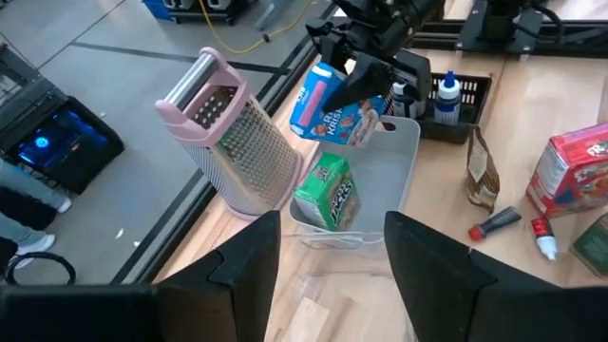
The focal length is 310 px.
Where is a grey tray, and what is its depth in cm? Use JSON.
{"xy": [381, 161], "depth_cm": 50.5}
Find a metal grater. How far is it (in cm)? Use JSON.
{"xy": [222, 127], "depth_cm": 39.0}
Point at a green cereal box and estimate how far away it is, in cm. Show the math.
Position in the image: (326, 196)
Opposite edges: (311, 221), (350, 172)
Size in pixels = sqrt((350 - 311)^2 + (221 - 172)^2) = 63 px
True size: about 8.2 cm
Depth = focal length * true size / size in pixels = 310 * 8.2 / 63 = 40.3 cm
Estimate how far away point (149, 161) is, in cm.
203.9
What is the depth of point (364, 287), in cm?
40.6
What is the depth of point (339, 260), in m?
0.437
